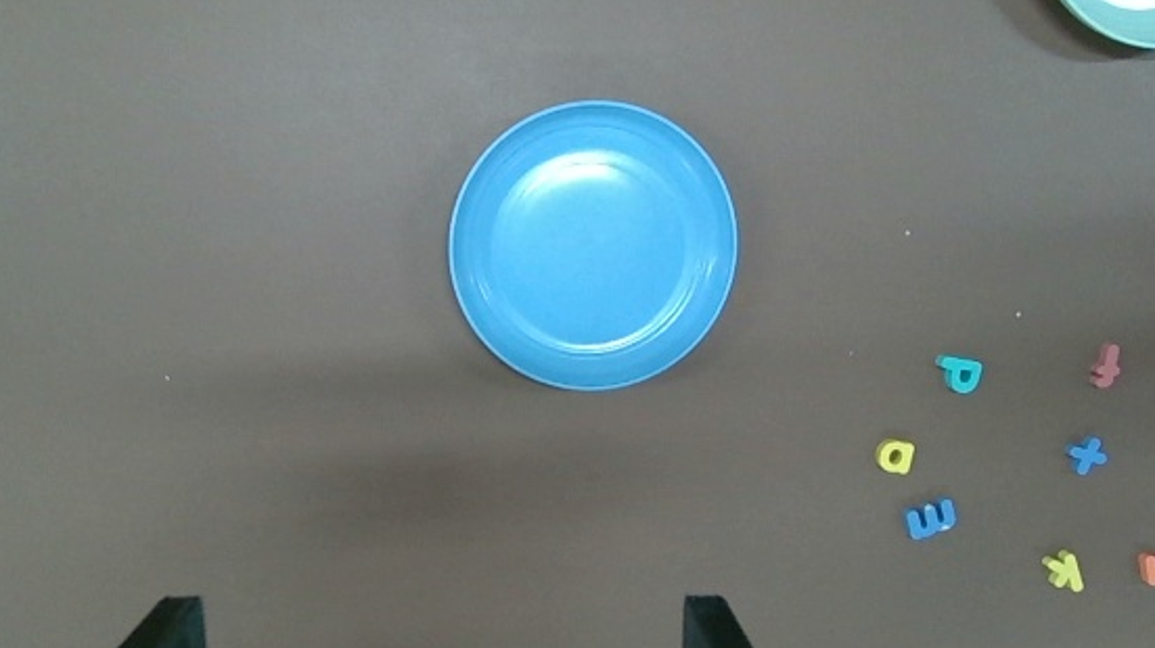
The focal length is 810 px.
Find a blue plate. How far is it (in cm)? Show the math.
Location: (591, 226)
Opposite edges: (593, 101), (593, 389)
Apparent size = 389 − 101 = 288 px
Actual size ≈ 19.8 cm
Distance = focal length × actual size / apparent size = 810 × 19.8 / 288 = 55.7 cm
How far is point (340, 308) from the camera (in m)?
0.573
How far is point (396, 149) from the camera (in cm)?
56.0
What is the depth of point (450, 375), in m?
0.583
